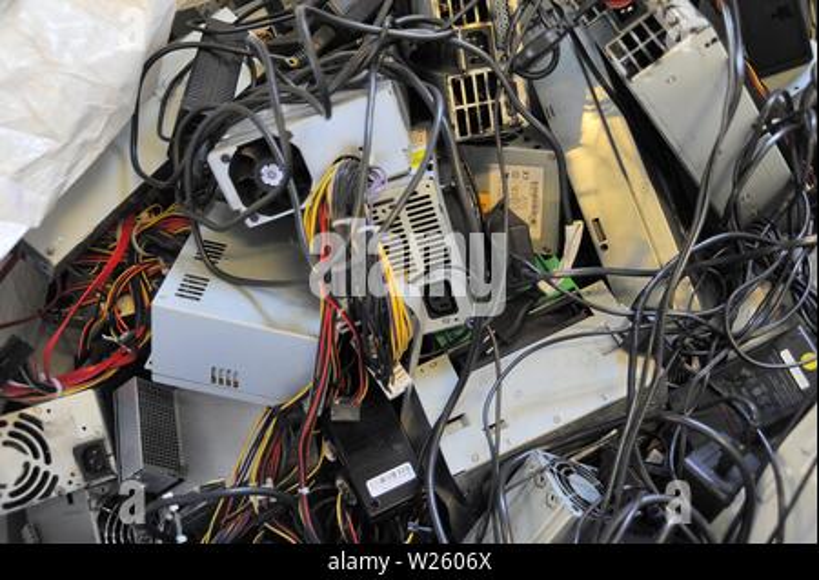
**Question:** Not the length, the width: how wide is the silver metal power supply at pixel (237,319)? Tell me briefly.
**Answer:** About 15.3 cm across.

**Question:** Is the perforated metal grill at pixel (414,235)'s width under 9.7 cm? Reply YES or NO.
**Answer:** YES

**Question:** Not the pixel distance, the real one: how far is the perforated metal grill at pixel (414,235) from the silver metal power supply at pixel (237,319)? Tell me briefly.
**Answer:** About 15.6 cm.

